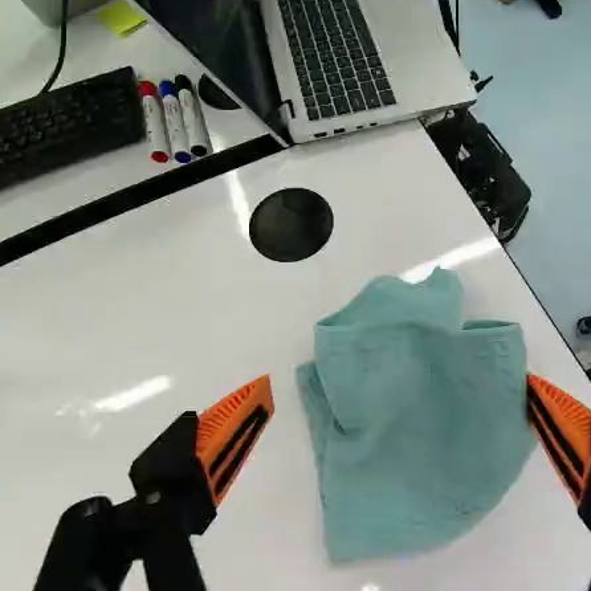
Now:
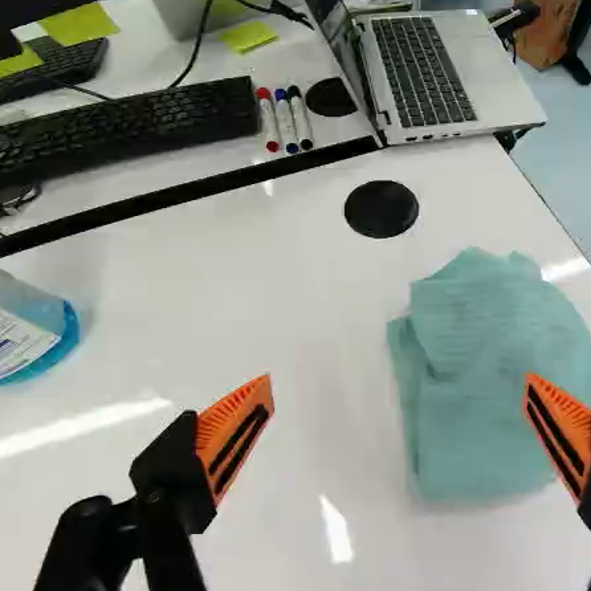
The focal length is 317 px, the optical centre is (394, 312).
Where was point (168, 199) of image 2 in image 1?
[51, 234]
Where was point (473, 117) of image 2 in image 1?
[392, 100]
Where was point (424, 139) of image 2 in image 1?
[336, 134]
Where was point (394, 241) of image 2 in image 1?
[306, 265]
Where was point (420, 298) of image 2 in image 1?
[324, 346]
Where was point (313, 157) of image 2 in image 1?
[208, 165]
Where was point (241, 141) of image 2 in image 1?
[126, 152]
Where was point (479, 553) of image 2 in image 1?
out of view
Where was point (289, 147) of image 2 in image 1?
[179, 156]
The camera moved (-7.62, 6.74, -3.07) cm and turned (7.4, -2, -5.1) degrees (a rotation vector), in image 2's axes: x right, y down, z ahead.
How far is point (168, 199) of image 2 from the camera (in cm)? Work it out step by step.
In image 1: (51, 234)
Lens distortion: too large to triangulate
Depth ≈ 38.9 cm
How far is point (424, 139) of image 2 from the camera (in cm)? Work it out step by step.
In image 1: (336, 134)
Lens distortion: small
Without the rotation = (336, 134) rotated by (-7.4, 2, 5.1) degrees = (364, 182)
Shift in x = 364 - 424 = -60 px
Pixels from centre = 364 - 394 = -30 px
Depth = (focal length · move right - pixels from centre · move ahead) / shift = (317 · (-7.62) - (-30) · (-3.07)) / (-60) = (-2415.54 - 92.1) / (-60) = -2507.64 / (-60) = 41.8 cm
